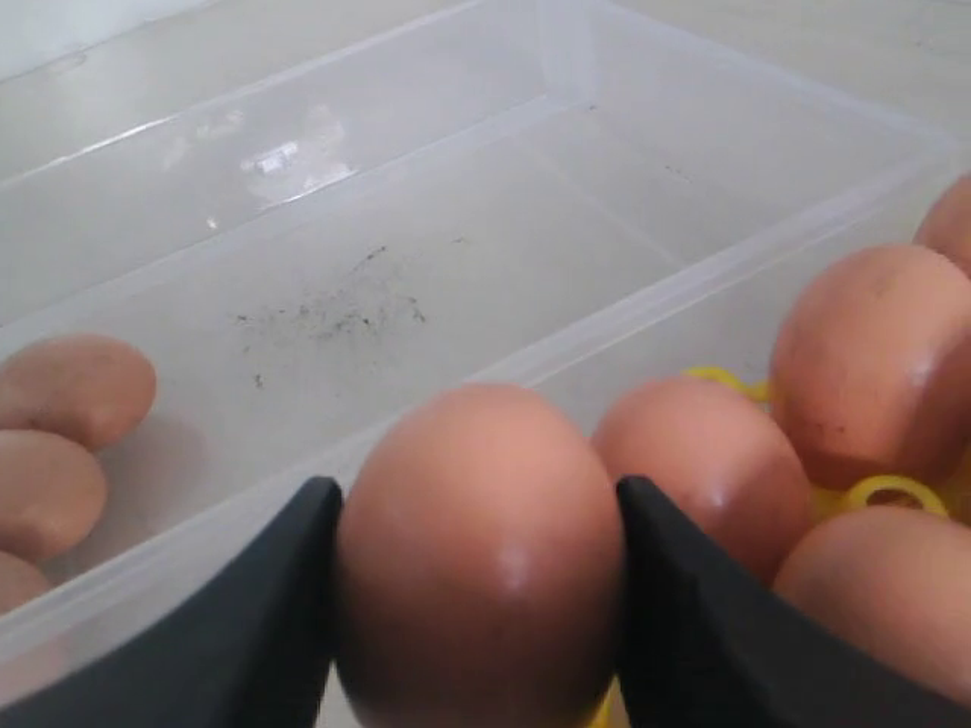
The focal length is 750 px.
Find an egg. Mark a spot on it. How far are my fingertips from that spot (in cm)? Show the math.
Where the fingertips would meet: at (478, 532), depth ≈ 12.0 cm
Egg: at (480, 560), depth ≈ 9.0 cm
Ahead = object depth - fingertip depth = 9.0 - 12.0 = -3.0 cm
Right of the fingertips ≈ 0.0 cm
Down from the fingertips ≈ -0.5 cm
Total distance = sqrt(ahead^2 + right^2 + down^2) = sqrt((-3.0)^2 + 0.0^2 + (-0.5)^2) = 3.0 cm
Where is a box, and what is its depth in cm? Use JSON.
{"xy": [574, 200], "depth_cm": 33.0}
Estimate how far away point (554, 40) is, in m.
0.39
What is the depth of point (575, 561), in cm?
9.4
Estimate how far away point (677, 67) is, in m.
0.30
